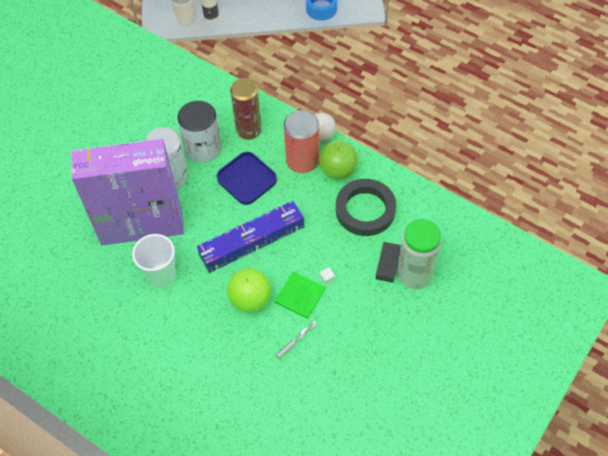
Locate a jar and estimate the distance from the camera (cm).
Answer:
(419, 254), 147.9 cm

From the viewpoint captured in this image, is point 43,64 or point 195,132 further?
point 43,64

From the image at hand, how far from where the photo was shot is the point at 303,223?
64.86 inches

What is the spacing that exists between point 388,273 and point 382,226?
0.097m

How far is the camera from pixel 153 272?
1529 mm

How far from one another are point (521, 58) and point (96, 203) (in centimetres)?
173.9

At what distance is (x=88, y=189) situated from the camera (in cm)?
148.8

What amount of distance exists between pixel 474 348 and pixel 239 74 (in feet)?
5.044

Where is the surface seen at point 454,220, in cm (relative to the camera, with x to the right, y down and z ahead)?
(28.2, -1.5, 166.4)

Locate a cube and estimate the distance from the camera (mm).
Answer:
[327, 276], 1587 mm

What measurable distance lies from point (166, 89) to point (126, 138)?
144 millimetres

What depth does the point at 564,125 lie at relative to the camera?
105.59 inches

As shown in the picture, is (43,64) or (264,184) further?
(43,64)

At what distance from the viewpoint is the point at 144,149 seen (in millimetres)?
1482

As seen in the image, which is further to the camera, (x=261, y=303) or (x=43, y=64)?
(x=43, y=64)

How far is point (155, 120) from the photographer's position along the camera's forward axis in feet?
5.893

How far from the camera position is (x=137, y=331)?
1560mm

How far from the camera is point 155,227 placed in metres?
1.622

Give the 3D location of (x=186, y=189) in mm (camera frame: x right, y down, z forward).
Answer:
(-227, -74, 1710)
